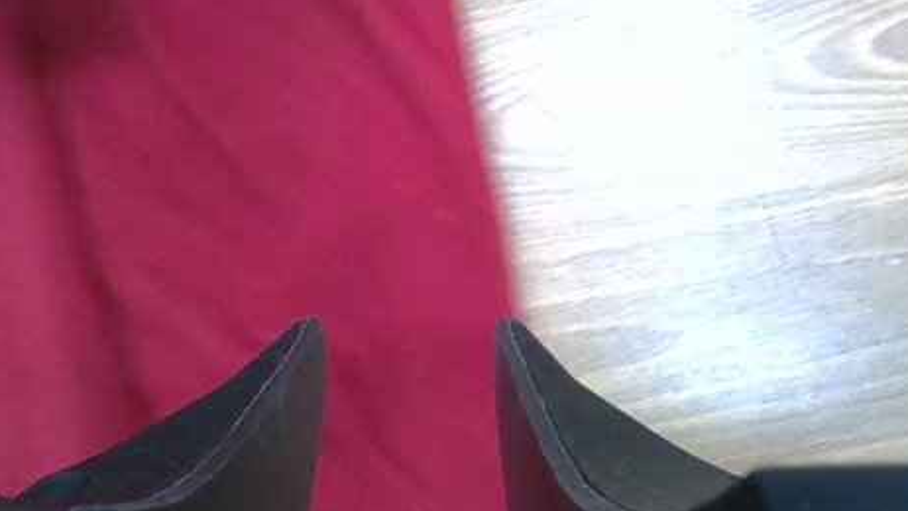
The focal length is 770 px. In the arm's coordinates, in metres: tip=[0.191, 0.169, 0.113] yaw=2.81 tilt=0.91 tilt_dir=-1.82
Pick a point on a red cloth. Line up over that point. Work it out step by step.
Red cloth: at (171, 128)
Where the gripper would land: (454, 312)
Gap right in the image ~ -0.092 m
Gap up in the image ~ 0.062 m
Image right, in the arm's axes = (cos(yaw), sin(yaw)) = (cos(2.81), sin(2.81)) = (-0.946, 0.326)
Image up, in the arm's axes = (-sin(yaw), cos(yaw)) = (-0.326, -0.946)
Move = gap right * image right + gap up * image up = -0.092 * (-0.946, 0.326) + 0.062 * (-0.326, -0.946) = (0.067, -0.089) m
Goal = tip + move = (0.191, 0.169) + (0.067, -0.089) = (0.258, 0.080) m
Length of the move = sqrt(0.067**2 + (-0.089)**2) = 0.111 m
Lined up already (within 0.02 m)? 0.111 >= 0.02, so no
